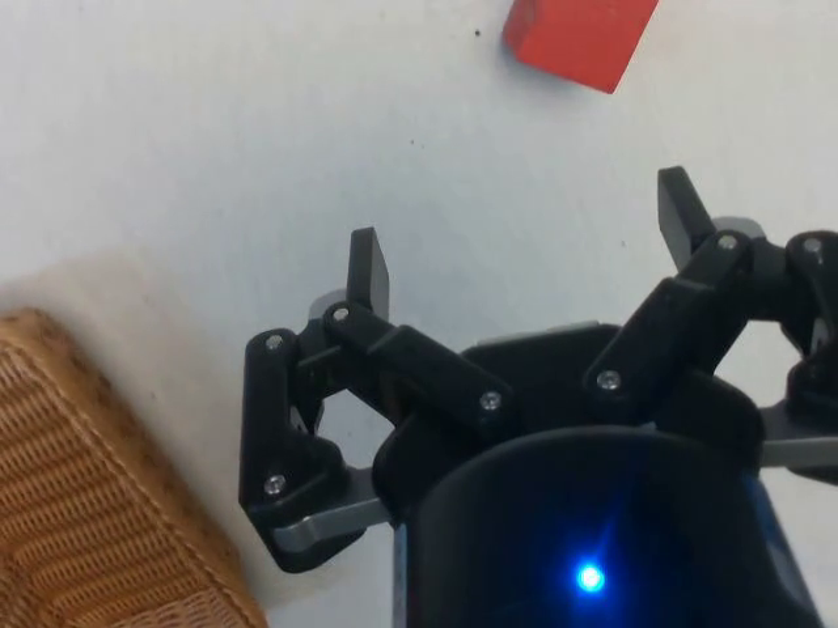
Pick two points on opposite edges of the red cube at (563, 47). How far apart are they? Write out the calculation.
True size ≈ 5.9 cm
Edge pixels: (506, 47), (635, 47)
Apparent size = 635 - 506 = 129 px
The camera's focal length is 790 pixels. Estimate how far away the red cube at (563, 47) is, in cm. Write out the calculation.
Distance = focal length × true size / apparent size = 790 × 5.9 / 129 = 36.1 cm
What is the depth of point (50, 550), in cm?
54.5
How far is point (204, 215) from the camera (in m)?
0.437
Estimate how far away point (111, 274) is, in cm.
45.1
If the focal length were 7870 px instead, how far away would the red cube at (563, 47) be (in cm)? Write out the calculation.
Distance = focal length × true size / apparent size = 7870 × 5.9 / 129 = 359.9 cm
